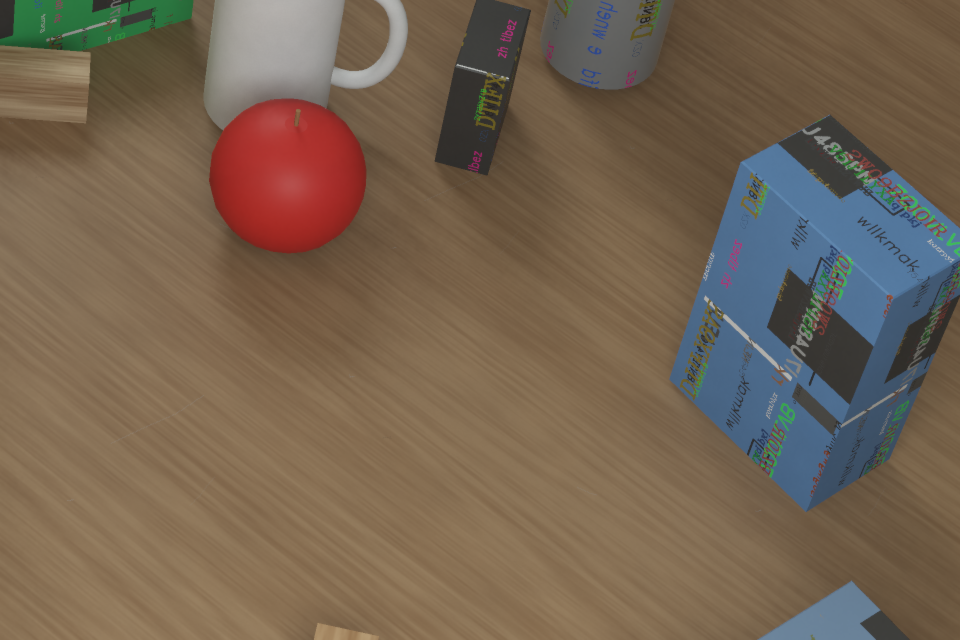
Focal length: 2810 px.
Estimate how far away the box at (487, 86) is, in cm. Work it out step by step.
Physical span: about 3.2 cm
Opposite edges: (452, 78), (511, 92)
Span in the image = sqrt((511 - 452)^2 + (92 - 78)^2) = 61 px
Depth = focal length * physical span / span in the image = 2810 * 3.2 / 61 = 147.4 cm
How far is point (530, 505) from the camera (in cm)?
140.8
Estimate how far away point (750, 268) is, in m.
1.385
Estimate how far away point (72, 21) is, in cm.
154.8
